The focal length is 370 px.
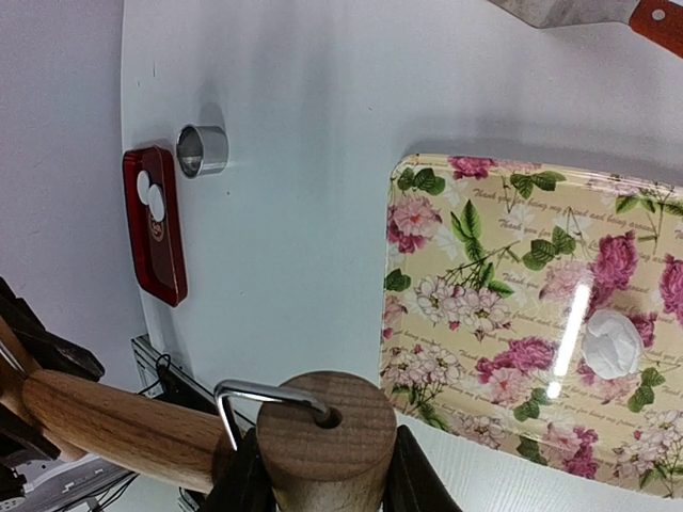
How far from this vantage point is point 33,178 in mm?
477

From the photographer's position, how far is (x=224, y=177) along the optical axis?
39.7 centimetres

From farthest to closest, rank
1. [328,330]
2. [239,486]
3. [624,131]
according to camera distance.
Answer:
[328,330], [624,131], [239,486]

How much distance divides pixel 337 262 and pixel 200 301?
0.270m

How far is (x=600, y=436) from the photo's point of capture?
198mm

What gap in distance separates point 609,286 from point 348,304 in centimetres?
21.3

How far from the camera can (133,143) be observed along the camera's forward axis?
1.791 ft

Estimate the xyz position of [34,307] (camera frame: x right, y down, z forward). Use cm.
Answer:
(-54.2, 9.3, 51.1)

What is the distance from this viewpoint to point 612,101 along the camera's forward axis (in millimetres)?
160

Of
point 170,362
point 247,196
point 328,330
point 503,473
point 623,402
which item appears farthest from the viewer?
point 170,362

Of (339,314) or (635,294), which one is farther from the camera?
(339,314)

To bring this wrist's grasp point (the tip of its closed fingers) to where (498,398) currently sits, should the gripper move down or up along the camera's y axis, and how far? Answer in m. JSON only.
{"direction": "down", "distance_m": 0.057}

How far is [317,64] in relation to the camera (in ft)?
0.934

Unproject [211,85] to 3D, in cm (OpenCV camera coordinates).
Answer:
(-14.1, -19.7, 38.0)

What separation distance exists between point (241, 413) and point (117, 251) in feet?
1.311

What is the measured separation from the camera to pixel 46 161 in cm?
48.9

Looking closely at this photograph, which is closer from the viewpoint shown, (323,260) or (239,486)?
(239,486)

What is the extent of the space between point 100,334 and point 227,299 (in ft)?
1.307

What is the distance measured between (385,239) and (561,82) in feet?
0.566

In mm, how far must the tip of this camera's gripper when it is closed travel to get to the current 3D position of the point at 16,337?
145

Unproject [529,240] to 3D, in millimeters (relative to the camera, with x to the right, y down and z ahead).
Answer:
(125, -10, 212)

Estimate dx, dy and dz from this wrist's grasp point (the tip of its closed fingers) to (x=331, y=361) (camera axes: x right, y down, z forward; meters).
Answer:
(-0.005, 0.052, 0.262)

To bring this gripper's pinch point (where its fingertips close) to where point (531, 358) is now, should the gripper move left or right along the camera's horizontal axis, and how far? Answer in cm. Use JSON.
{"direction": "right", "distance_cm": 13.6}

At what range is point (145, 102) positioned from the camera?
494 mm

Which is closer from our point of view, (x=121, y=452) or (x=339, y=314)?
(x=121, y=452)

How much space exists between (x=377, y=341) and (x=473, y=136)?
18.7cm

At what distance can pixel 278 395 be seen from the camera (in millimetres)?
76
